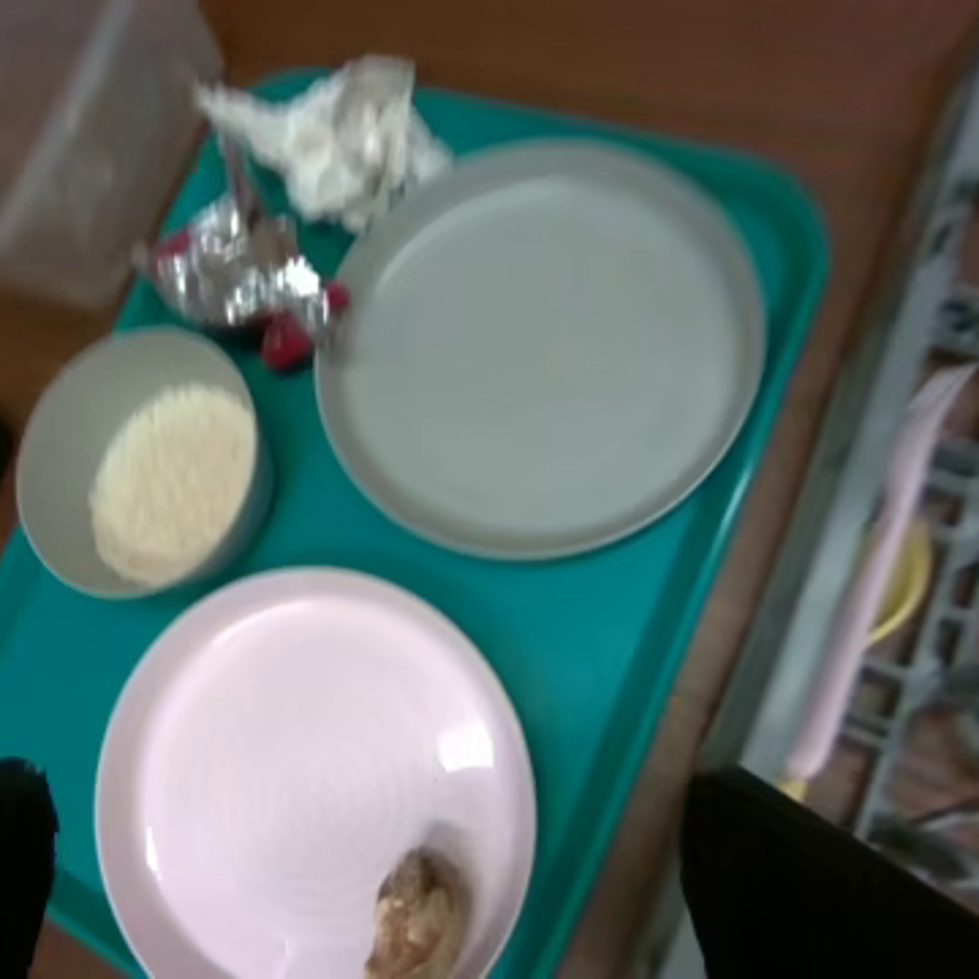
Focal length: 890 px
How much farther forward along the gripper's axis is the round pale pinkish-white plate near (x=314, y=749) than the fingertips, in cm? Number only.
22.0

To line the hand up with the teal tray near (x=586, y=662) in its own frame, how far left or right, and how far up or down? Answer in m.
0.086 right / 0.139 down

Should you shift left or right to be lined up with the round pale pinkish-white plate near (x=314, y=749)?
left

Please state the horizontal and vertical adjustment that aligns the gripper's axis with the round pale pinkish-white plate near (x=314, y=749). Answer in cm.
2.3 left / 18.4 down

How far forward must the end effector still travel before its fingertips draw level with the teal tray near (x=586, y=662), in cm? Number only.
22.0

